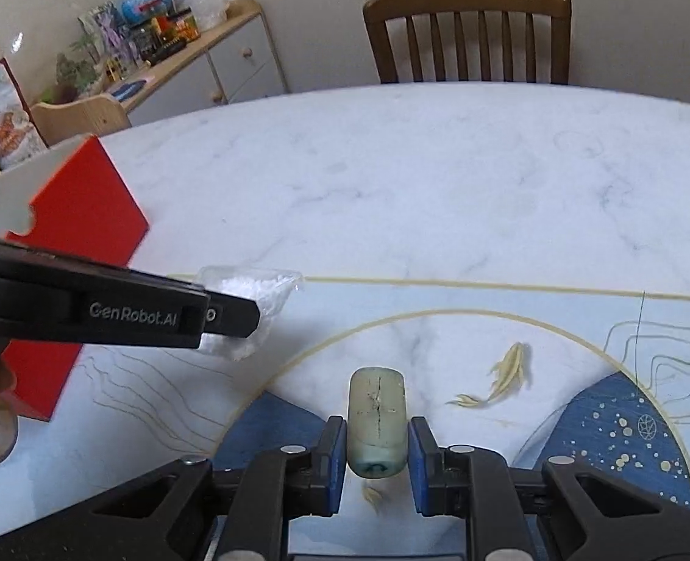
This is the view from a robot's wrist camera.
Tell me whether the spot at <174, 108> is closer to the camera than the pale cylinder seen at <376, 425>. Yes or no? No.
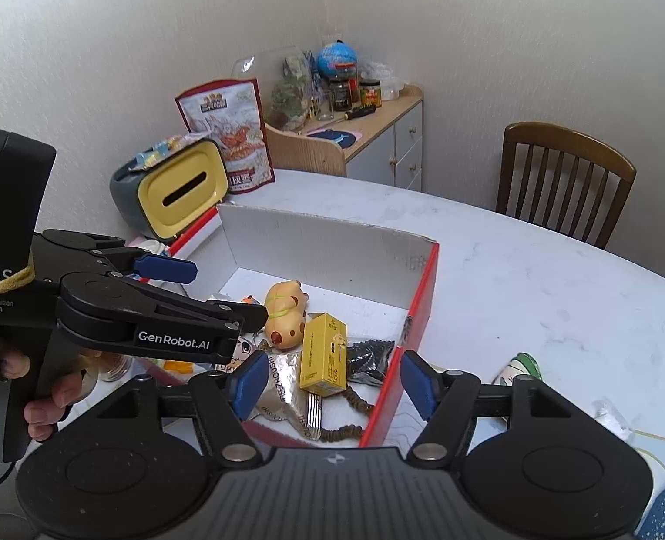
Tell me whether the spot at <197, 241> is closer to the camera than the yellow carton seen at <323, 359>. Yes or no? No.
